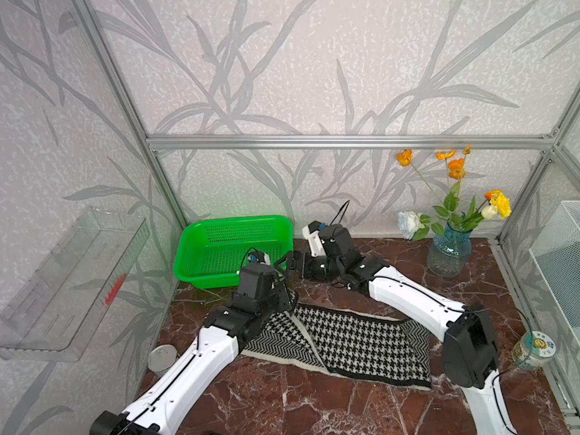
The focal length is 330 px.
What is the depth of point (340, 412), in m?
0.84
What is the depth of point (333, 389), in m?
0.88
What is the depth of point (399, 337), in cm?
94.7
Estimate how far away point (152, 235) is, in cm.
103.7
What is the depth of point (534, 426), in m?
0.82
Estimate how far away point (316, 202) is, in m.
1.16
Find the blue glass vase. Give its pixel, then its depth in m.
(448, 253), 1.035 m
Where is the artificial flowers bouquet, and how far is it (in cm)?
(453, 210), 94.1 cm
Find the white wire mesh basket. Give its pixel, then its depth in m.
(571, 252), 0.944 m
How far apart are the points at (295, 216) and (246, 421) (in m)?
0.70
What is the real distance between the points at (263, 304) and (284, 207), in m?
0.59
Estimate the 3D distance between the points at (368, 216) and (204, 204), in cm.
58.9
